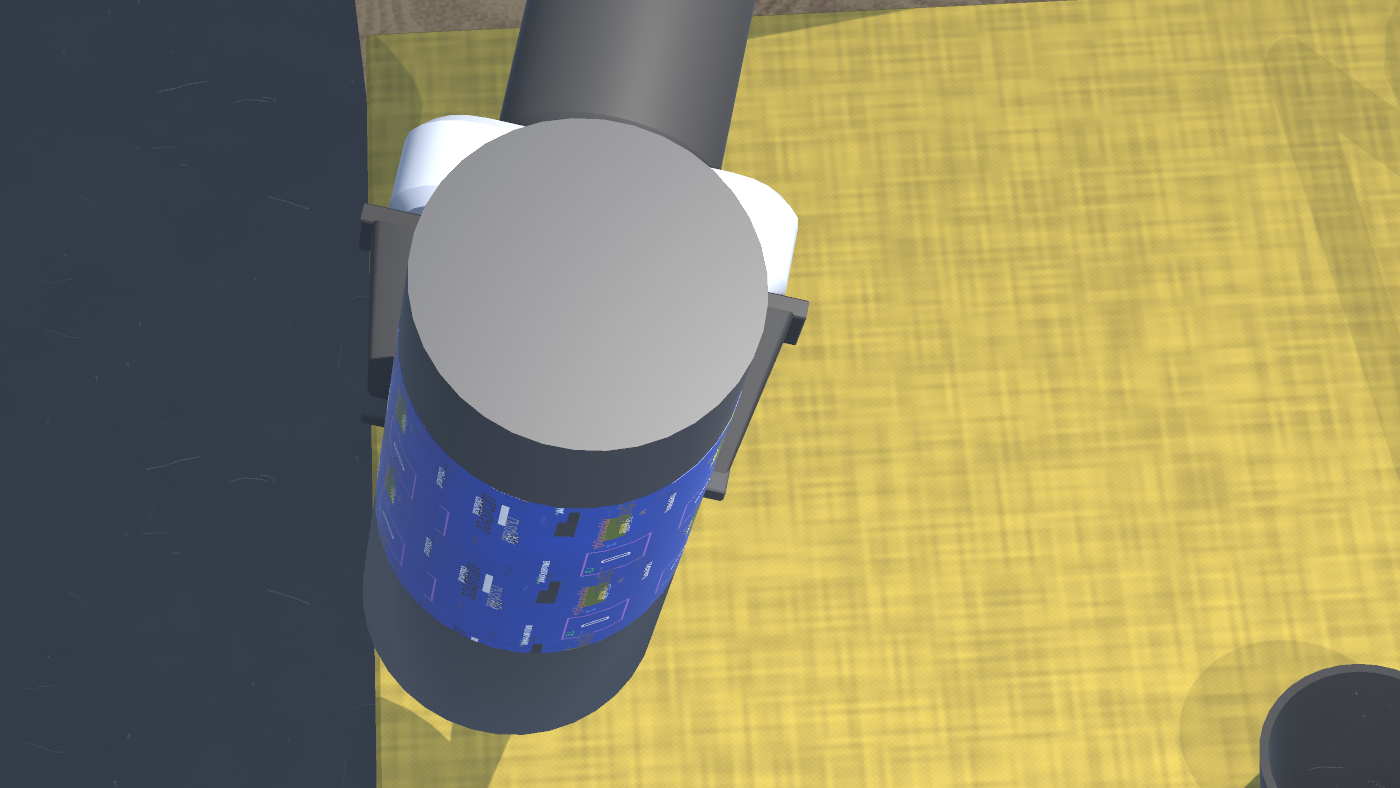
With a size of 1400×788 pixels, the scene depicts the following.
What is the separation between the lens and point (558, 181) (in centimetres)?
94.8

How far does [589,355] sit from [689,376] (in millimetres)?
25

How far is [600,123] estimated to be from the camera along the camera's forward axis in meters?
0.956

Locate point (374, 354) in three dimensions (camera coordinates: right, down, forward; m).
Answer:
(-0.091, -0.011, 1.087)

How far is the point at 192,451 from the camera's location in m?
2.304

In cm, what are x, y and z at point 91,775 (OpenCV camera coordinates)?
(-34.2, 21.4, 217.8)

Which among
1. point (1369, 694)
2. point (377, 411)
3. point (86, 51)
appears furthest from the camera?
point (86, 51)

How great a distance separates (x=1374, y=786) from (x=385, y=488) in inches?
16.71

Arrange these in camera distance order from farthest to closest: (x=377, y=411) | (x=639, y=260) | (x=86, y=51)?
(x=86, y=51) → (x=377, y=411) → (x=639, y=260)

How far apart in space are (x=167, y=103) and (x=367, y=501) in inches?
13.14

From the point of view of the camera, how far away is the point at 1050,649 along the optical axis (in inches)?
53.83

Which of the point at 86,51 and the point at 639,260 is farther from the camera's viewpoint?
the point at 86,51

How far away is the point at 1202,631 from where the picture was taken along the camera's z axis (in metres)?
1.371

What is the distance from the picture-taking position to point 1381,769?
1.300 m

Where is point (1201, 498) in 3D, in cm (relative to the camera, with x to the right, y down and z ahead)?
(18.2, 3.8, 140.3)

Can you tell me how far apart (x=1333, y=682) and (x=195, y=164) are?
4.243 ft

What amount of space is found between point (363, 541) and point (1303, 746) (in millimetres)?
1055

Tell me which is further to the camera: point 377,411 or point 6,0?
point 6,0

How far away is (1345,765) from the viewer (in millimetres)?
1304

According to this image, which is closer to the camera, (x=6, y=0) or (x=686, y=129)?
(x=686, y=129)

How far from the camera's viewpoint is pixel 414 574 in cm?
105.1

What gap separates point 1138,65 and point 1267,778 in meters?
0.374

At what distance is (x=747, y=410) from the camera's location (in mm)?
1093
